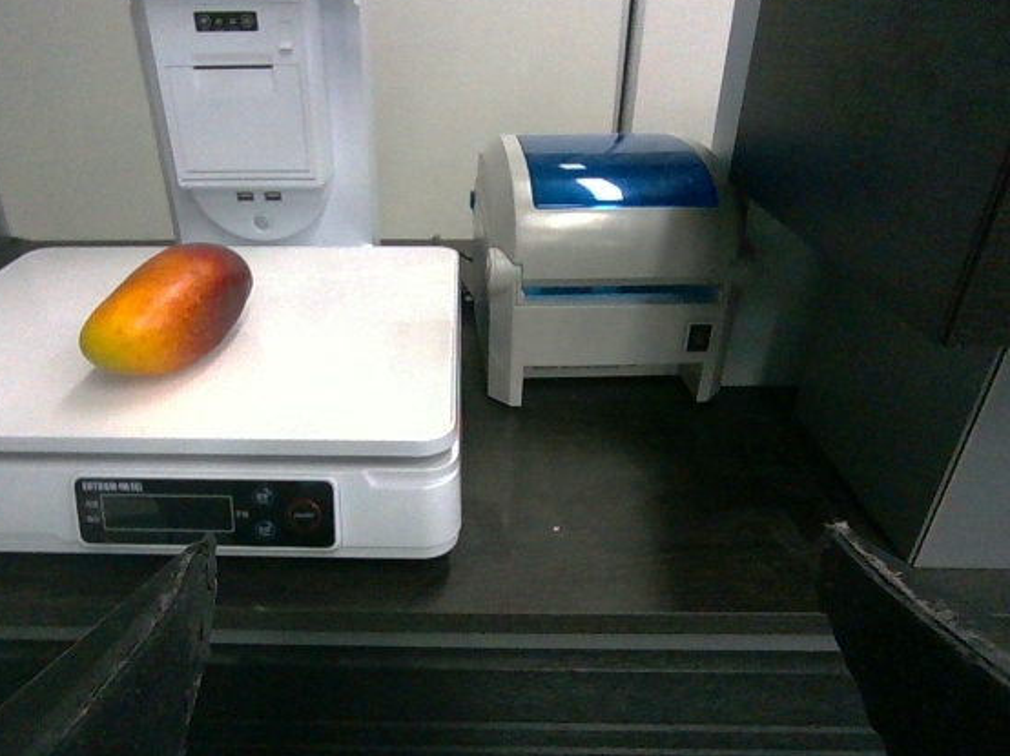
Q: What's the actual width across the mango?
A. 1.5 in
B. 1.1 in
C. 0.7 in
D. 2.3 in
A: D. 2.3 in
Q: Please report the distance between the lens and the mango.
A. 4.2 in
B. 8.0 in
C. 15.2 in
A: C. 15.2 in
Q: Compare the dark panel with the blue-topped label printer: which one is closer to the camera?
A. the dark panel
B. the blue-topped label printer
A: A. the dark panel
